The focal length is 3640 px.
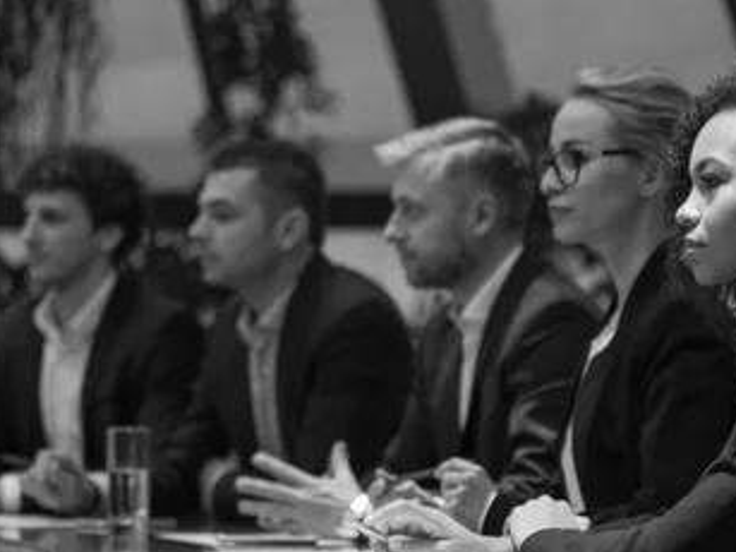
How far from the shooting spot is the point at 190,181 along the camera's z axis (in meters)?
16.5

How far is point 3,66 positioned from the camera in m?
11.6

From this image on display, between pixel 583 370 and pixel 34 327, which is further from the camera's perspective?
pixel 34 327

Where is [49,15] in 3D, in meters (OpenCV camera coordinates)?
(-1.02, -0.83, 11.64)

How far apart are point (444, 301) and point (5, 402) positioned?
1.34 m

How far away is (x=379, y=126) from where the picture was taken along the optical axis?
16664mm

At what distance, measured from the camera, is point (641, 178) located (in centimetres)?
530

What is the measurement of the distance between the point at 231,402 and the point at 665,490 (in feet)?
7.44

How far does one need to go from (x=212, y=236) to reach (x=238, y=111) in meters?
8.87

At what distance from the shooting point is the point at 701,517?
3.83 m

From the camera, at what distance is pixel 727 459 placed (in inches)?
153

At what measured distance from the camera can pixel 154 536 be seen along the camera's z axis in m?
5.48

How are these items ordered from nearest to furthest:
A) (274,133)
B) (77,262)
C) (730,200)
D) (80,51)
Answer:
(730,200)
(77,262)
(80,51)
(274,133)

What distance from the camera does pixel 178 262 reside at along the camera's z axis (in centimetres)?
1307

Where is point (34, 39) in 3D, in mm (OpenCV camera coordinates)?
(-1062, -753, 11604)

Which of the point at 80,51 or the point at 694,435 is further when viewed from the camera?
the point at 80,51

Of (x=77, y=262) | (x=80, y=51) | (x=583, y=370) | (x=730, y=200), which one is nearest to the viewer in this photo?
(x=730, y=200)

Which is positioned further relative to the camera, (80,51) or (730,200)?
(80,51)

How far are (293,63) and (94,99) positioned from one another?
1852 mm

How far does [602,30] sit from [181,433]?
30.6 feet

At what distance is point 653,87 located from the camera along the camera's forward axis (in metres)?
5.41

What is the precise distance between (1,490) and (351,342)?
711 mm

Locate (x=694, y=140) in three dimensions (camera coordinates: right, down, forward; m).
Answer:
(0.40, -0.17, 4.49)
